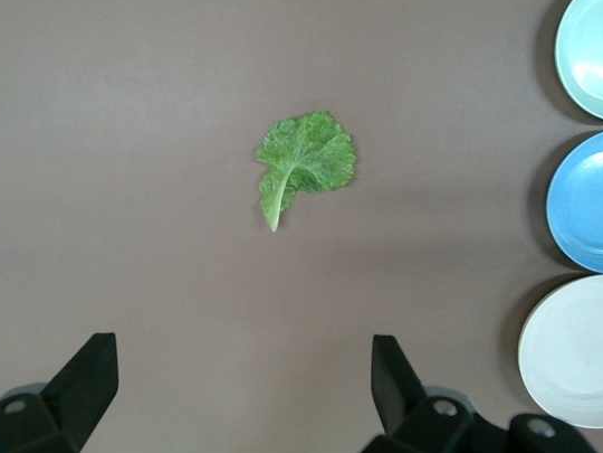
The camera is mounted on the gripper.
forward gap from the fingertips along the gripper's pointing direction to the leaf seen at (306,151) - 0.433 meters
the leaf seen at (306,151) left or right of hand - right
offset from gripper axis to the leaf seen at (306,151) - right: 0.057 meters, then up: 0.085 meters
